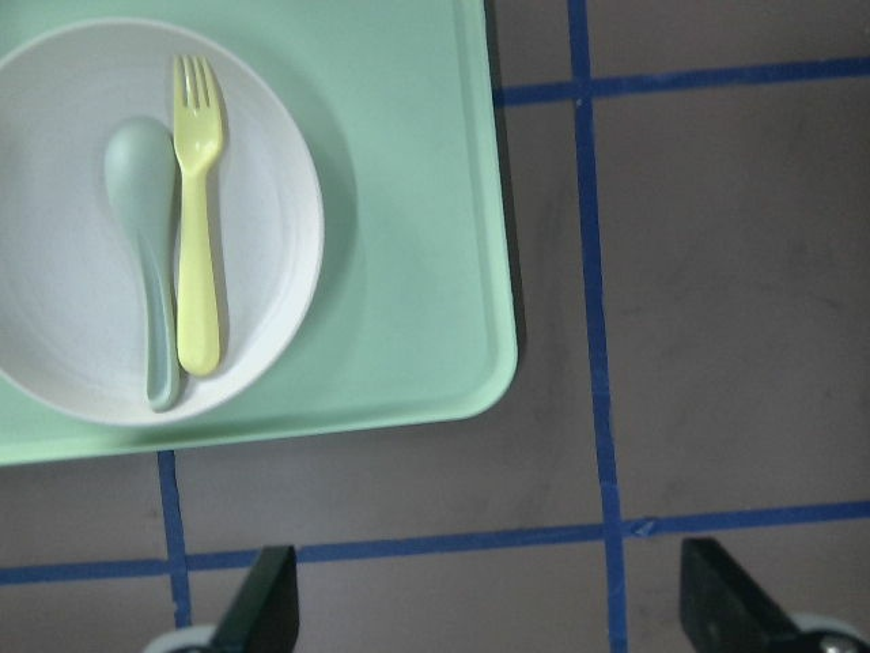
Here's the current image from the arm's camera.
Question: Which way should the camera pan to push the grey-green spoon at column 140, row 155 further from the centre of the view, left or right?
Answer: Right.

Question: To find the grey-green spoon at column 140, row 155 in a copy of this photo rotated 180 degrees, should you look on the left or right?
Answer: Right.

